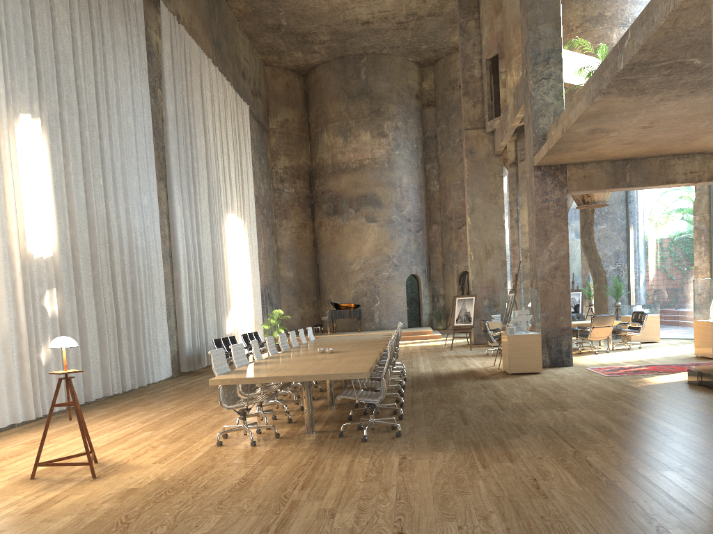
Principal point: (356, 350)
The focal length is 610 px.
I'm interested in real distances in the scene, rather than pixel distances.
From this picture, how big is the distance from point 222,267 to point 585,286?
42.4 feet

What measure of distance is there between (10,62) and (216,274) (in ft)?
28.5

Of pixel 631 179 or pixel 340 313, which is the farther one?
pixel 340 313

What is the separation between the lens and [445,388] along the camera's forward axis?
9.87m

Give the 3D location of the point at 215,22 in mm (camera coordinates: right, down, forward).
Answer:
(-4327, -10050, 18779)

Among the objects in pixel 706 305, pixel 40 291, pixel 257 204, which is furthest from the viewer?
pixel 706 305

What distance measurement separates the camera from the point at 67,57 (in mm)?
10033

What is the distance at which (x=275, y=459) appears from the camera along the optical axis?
5810 mm

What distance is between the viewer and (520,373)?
1118 centimetres

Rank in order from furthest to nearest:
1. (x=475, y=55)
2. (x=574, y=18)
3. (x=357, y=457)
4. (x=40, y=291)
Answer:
(x=475, y=55), (x=574, y=18), (x=40, y=291), (x=357, y=457)

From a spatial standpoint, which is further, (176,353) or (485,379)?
(176,353)

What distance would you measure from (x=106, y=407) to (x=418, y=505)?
730 cm

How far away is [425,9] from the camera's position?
21287 mm

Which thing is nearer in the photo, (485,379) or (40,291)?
(40,291)

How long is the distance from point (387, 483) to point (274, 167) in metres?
22.9

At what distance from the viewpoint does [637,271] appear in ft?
91.1

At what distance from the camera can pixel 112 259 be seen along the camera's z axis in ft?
36.6

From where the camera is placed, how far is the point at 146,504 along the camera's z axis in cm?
463

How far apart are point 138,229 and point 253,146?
1168 cm

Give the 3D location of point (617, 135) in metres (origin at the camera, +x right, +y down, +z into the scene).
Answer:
(4.11, -3.38, 9.64)

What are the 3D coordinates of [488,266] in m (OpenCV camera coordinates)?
(4.02, -2.53, 18.62)

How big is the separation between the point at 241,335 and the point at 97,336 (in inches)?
245

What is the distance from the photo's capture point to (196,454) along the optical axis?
6206mm
